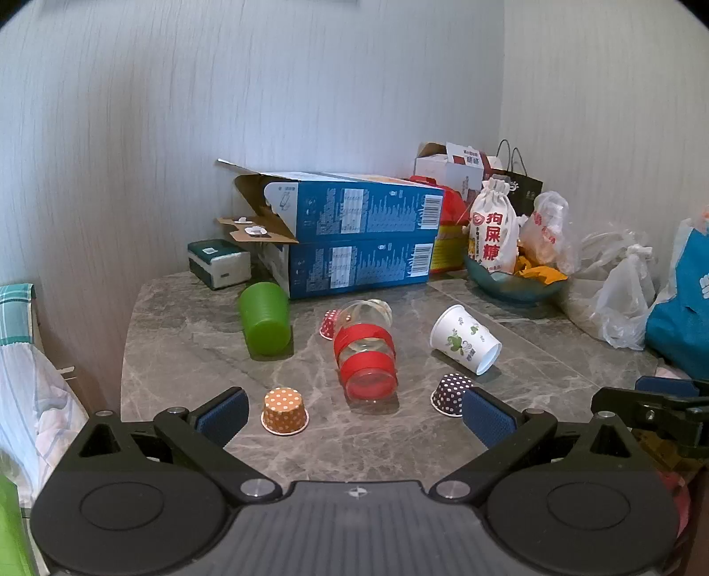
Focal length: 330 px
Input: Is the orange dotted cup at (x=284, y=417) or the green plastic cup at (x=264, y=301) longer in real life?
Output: green plastic cup
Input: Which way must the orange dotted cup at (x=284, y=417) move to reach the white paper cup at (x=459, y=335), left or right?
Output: right
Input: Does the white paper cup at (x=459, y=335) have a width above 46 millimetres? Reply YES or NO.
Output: YES.
